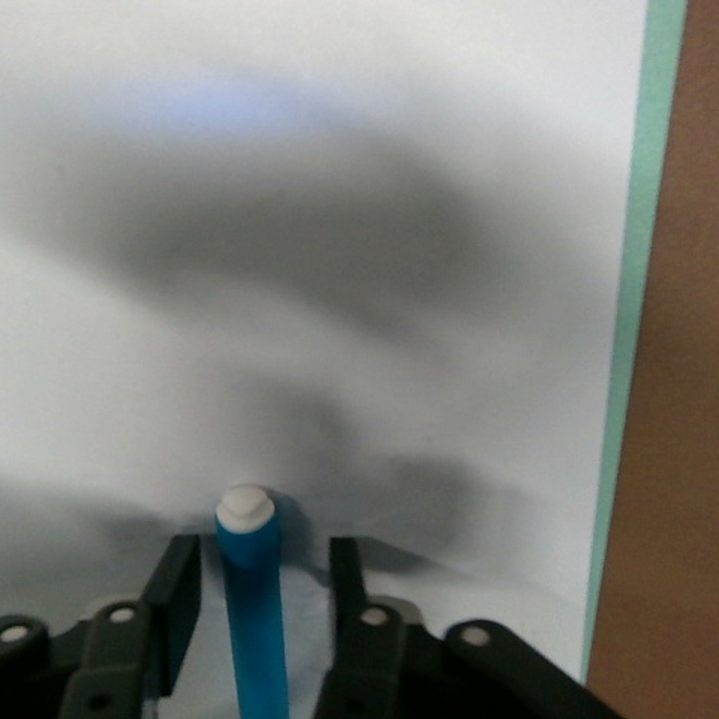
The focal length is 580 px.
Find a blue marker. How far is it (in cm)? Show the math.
Pixel: (255, 599)
Edge pixels: (226, 605), (282, 600)
Size in the image = √((282 − 226)² + (605 − 600)²) = 56 px
Physical size ≈ 1.5 cm
Depth = focal length × physical size / size in the image = 580 × 1.5 / 56 = 15.5 cm
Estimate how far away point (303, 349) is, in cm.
14.3
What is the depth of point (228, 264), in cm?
13.7
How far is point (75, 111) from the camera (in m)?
0.127
